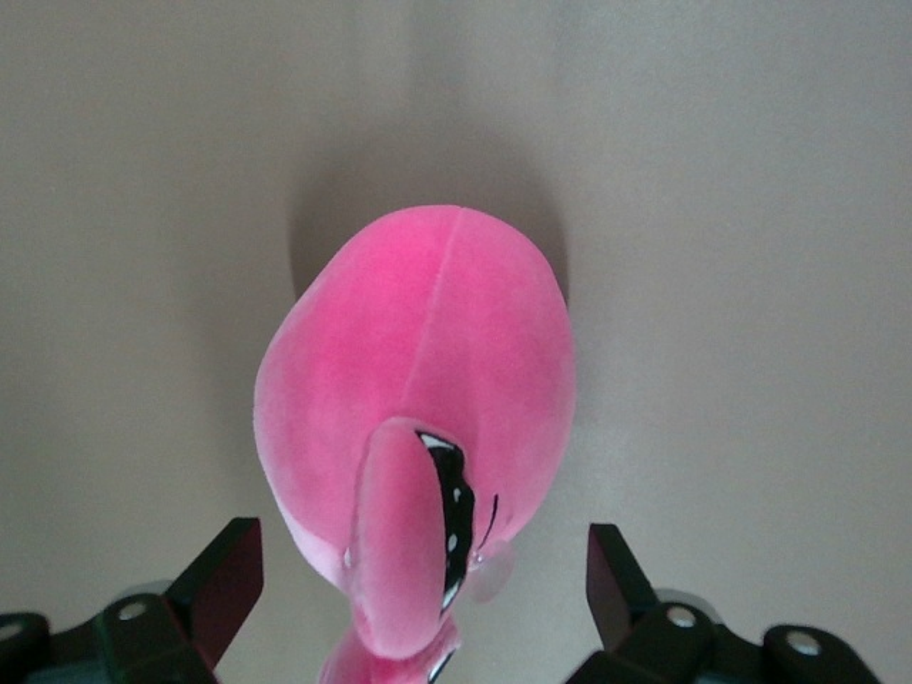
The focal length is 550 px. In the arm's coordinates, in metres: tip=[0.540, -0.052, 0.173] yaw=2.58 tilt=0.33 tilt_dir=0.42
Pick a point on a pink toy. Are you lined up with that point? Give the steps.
Pink toy: pixel (426, 358)
Spot straight below the gripper: (425, 556)
Offset right in the image ≈ -0.005 m
Offset up in the image ≈ 0.053 m
Image right, in the arm's axes = (cos(yaw), sin(yaw)) = (cos(2.58), sin(2.58)) = (-0.846, 0.533)
Image up, in the arm's axes = (-sin(yaw), cos(yaw)) = (-0.533, -0.846)
Move = offset right · image right + offset up · image up = -0.005 · (-0.846, 0.533) + 0.053 · (-0.533, -0.846) = (-0.024, -0.048) m
Target = tip + move = (0.540, -0.052) + (-0.024, -0.048) = (0.516, -0.100) m
Length of the move = √((-0.024)² + (-0.048)²) = 0.054 m
Lined up (within 0.02 m)? 0.054 ≥ 0.02, so no
